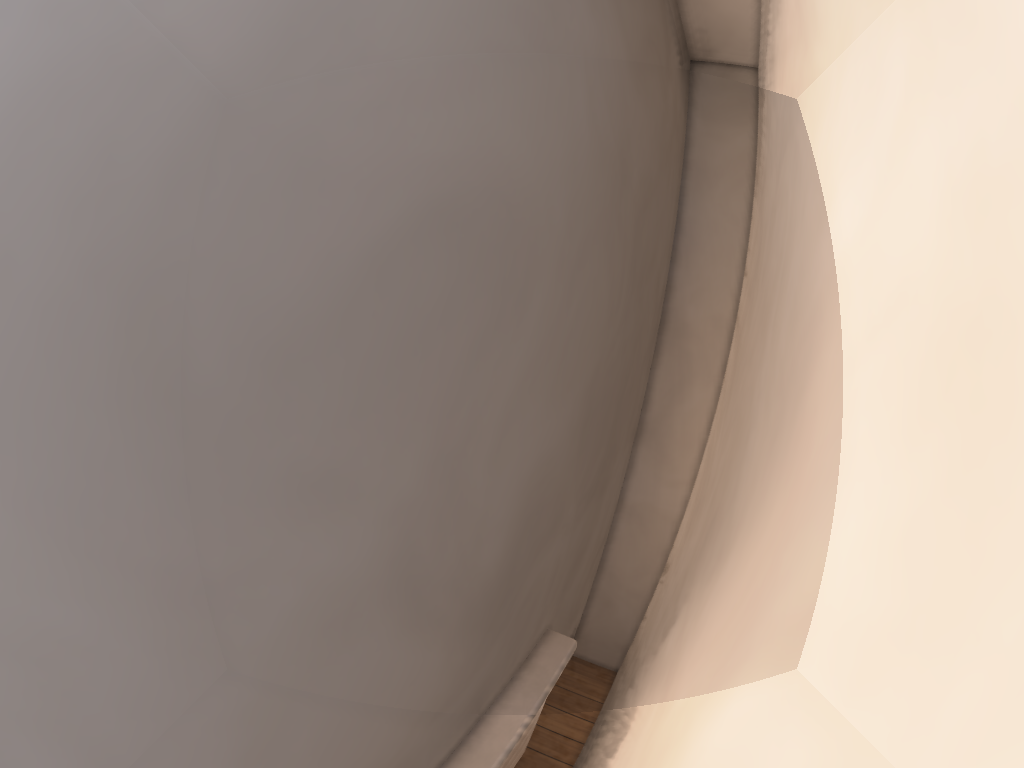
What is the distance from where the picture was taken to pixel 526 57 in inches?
13.80

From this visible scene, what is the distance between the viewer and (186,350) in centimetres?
16.6

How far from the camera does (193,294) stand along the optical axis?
163mm

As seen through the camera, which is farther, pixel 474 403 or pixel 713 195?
pixel 713 195

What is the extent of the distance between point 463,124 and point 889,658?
1.337 ft

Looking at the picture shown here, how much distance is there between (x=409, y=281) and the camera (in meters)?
0.31

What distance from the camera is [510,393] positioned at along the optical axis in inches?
20.25

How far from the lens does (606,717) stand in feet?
3.45

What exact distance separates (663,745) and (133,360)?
47.1 cm

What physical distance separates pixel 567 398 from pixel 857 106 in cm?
61.0

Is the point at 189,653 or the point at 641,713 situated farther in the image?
the point at 641,713

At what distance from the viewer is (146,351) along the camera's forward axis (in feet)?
0.48

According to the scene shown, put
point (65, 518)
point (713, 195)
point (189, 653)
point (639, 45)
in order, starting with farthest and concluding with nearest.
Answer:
1. point (713, 195)
2. point (639, 45)
3. point (189, 653)
4. point (65, 518)

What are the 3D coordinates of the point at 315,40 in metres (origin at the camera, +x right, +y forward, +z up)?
(-0.113, 0.167, 0.197)

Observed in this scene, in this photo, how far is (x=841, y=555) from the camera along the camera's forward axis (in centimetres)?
12.9

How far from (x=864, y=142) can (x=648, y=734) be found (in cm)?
57.6

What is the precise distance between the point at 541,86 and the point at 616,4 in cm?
39.4

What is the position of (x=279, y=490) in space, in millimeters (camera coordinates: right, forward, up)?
(-150, 238, -69)

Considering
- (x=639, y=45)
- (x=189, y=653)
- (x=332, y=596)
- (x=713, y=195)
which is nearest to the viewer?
(x=189, y=653)

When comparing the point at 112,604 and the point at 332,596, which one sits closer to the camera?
the point at 112,604

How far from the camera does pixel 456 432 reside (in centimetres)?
42.2

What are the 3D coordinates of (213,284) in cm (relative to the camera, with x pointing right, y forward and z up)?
(-15.0, 17.1, 5.0)

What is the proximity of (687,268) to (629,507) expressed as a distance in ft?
3.39
